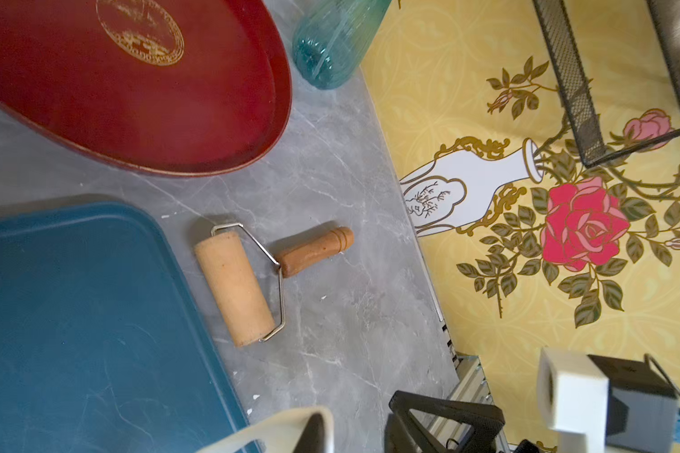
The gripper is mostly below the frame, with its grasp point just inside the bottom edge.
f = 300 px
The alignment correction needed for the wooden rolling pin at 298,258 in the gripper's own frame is 5.6 cm to the left and 5.8 cm down.
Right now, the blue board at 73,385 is 22.1 cm from the gripper tips.
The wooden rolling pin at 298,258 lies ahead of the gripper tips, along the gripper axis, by 23.1 cm.
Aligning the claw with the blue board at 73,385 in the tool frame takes 18.9 cm to the left and 7.6 cm down.
